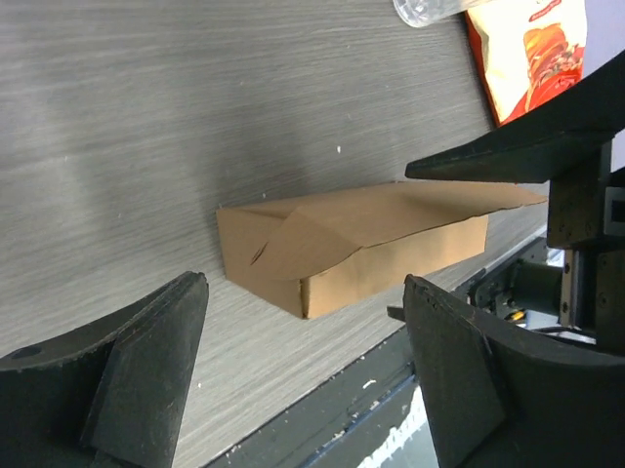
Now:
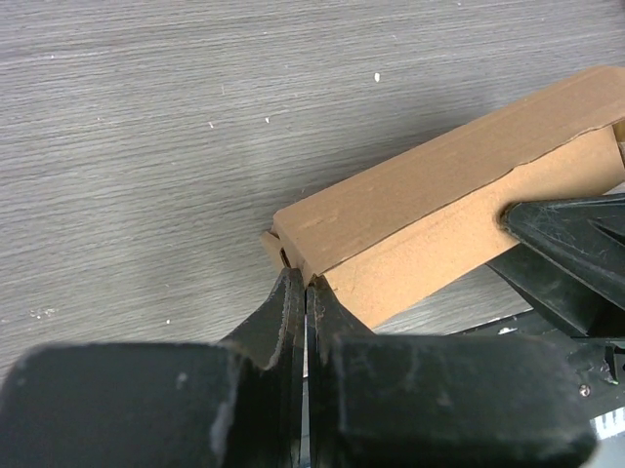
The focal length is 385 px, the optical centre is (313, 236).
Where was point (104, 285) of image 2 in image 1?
hidden
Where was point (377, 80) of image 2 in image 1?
[338, 151]
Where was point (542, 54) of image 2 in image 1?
[435, 120]
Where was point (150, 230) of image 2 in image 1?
hidden
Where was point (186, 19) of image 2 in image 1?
[190, 111]
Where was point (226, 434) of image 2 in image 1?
on the gripper
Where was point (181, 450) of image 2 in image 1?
on the gripper
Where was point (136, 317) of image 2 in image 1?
hidden
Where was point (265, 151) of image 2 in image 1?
hidden
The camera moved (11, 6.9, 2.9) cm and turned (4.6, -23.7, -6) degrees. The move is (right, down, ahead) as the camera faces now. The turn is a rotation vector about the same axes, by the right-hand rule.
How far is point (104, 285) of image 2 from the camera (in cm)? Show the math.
Same point in image 1: hidden, so can't triangulate
Estimated depth: about 22.8 cm
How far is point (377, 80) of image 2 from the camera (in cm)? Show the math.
Same point in image 1: (338, 151)
Lens distortion: small
Corrected for the turn = (338, 151) rotated by (-4.6, 23.7, 6) degrees = (519, 187)
Disparity in x = 519 - 377 = 142 px
Pixels from centre = 519 - 313 = 206 px
Depth = (focal length * move right - pixels from centre * move ahead) / disparity = (385 * 11 - 206 * 2.9) / 142 = (4235 - 597.4) / 142 = 3637.6 / 142 = 25.6 cm
